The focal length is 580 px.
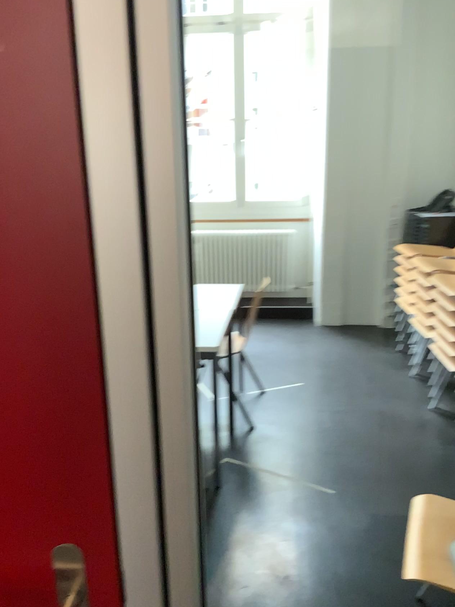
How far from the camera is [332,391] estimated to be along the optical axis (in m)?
2.31

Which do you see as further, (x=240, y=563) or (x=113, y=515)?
(x=240, y=563)

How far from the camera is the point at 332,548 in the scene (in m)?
2.35

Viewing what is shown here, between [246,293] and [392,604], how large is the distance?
1.30 metres

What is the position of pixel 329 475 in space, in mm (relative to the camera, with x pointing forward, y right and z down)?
(2755, 492, 823)

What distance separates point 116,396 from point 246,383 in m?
1.02

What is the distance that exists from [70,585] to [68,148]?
1.68 ft

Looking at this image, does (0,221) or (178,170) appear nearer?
(178,170)

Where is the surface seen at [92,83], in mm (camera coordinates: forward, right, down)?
(554, -129, -211)

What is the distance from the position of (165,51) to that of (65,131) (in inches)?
4.9

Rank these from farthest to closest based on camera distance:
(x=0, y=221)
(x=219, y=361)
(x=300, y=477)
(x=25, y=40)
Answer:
(x=300, y=477)
(x=219, y=361)
(x=0, y=221)
(x=25, y=40)

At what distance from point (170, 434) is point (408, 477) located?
2.24 m

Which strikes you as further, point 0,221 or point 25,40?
point 0,221

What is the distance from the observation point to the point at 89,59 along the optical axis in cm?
55

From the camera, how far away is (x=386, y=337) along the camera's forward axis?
2278mm

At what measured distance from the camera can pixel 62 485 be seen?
686mm

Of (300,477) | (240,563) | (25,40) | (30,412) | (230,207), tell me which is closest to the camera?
(25,40)

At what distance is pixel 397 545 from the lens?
234cm

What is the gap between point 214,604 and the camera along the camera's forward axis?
2086 millimetres

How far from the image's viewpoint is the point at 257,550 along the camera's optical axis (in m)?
2.34

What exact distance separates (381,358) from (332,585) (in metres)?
0.88

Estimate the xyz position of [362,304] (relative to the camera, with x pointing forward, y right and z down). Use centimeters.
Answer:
(228, 53, 1)

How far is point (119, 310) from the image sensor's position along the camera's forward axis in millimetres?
616
